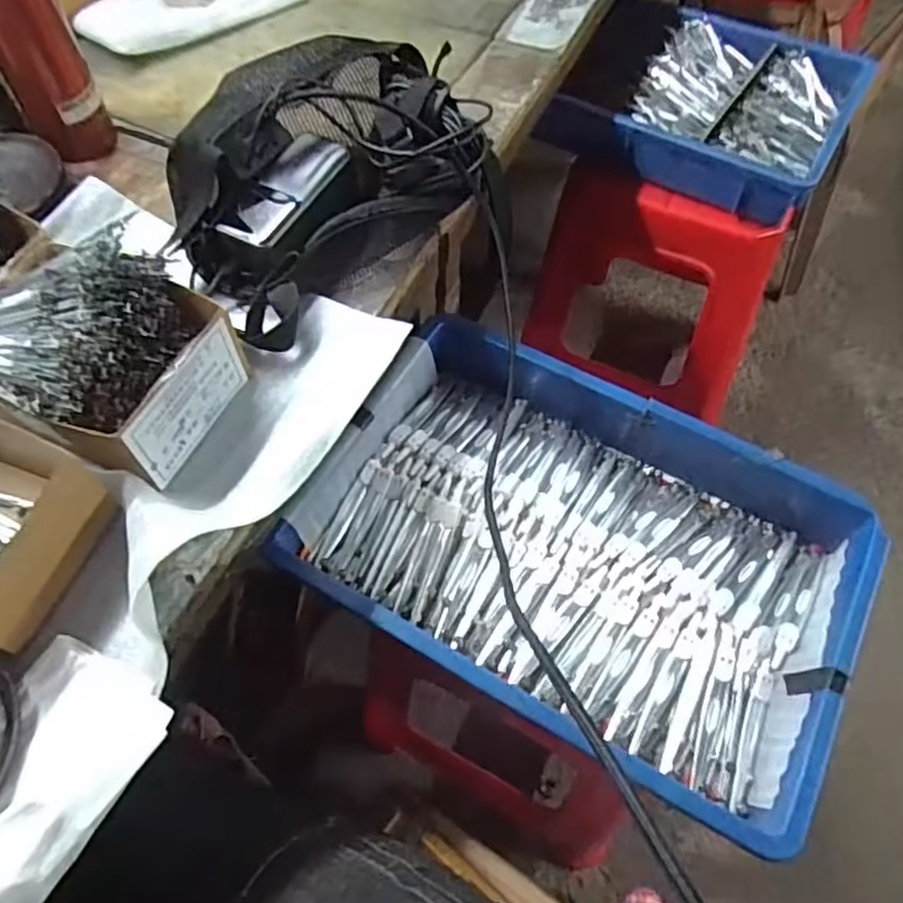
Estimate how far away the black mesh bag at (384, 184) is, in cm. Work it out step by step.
Opposite edges: (171, 241), (491, 115)
Real span ≈ 29.5 cm
Span in the image = √((491 − 171)² + (241 − 115)²) = 344 px
Focal length ≈ 700 px
Distance = focal length × real span / span in the image = 700 × 29.5 / 344 = 60.0 cm
